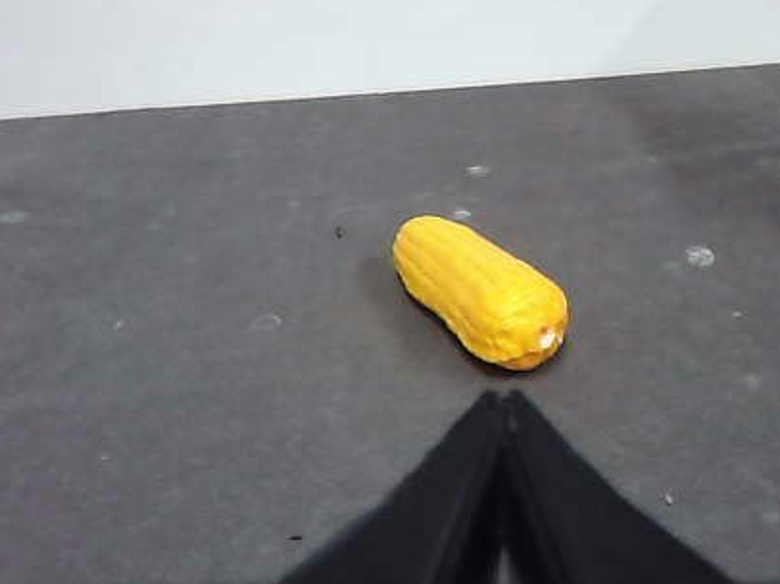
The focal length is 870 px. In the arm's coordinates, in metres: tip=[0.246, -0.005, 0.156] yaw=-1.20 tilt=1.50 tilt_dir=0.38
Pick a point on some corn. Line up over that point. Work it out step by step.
Corn: pixel (479, 291)
Where the gripper would land: below the picture
Gap right in the picture ≈ -0.015 m
Gap up in the picture ≈ 0.238 m
Picture right, in the arm's axes = (cos(yaw), sin(yaw)) = (cos(-1.20), sin(-1.20)) = (0.362, -0.932)
Picture up, in the arm's axes = (-sin(yaw), cos(yaw)) = (0.932, 0.362)
Move = gap right × picture right + gap up × picture up = -0.015 × (0.362, -0.932) + 0.238 × (0.932, 0.362) = (0.216, 0.100) m
Goal = tip + move = (0.246, -0.005) + (0.216, 0.100) = (0.462, 0.095) m
Length of the move = √(0.216² + 0.100²) = 0.238 m
Already lined up (within 0.02 m)? 0.238 ≥ 0.02, so no
